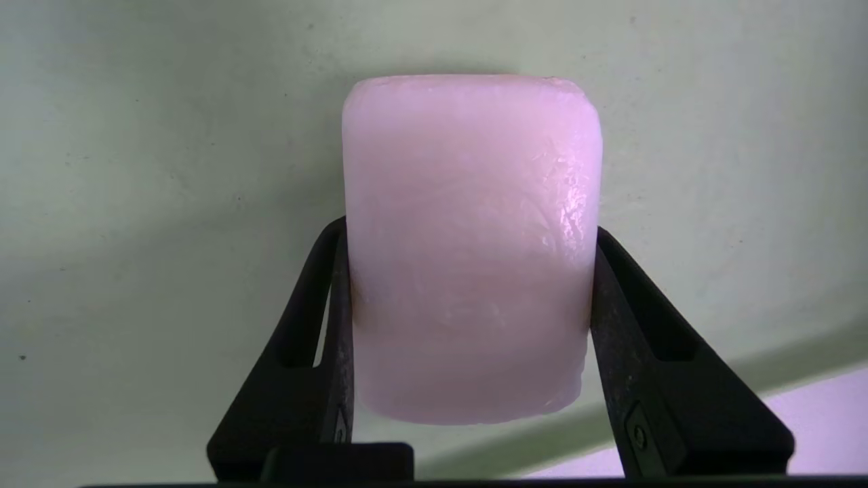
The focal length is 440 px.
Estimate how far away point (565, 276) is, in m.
0.110
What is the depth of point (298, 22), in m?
0.121
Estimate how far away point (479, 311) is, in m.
0.111
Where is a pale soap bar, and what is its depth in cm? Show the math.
Position in the image: (468, 251)
Edge pixels: (472, 74), (472, 423)
Size in pixels = 423 − 74 = 349 px
Actual size ≈ 9.0 cm
Distance from the camera = focal length × actual size / size in pixels = 440 × 9.0 / 349 = 11.3 cm
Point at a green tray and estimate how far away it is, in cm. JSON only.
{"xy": [135, 169], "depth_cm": 12.7}
